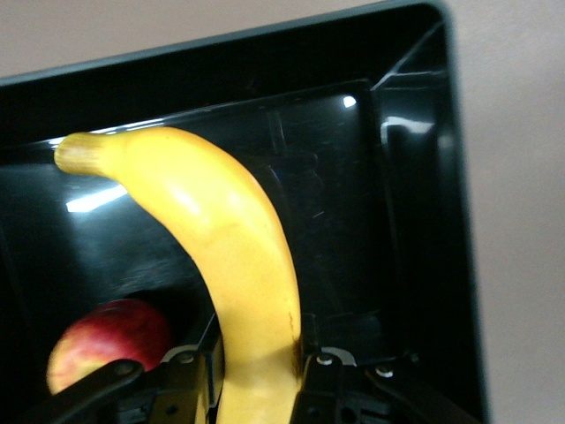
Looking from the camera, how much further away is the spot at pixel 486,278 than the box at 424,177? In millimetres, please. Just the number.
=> 58
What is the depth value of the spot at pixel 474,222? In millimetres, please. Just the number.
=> 256
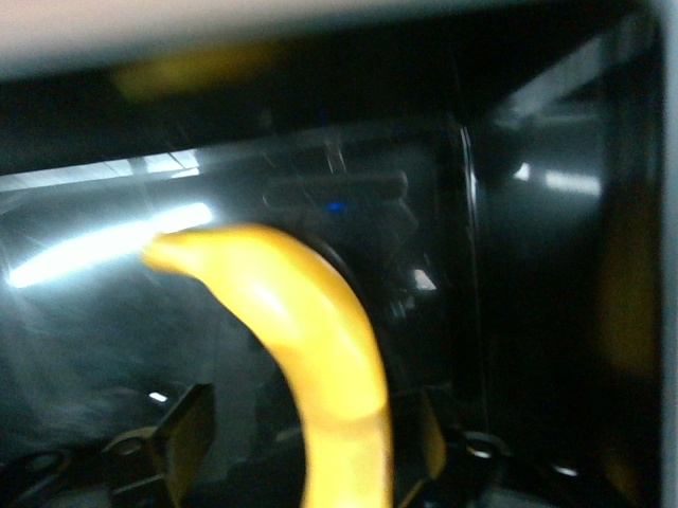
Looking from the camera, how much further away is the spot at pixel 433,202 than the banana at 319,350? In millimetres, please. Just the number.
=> 30
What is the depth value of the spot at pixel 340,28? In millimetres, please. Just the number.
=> 138
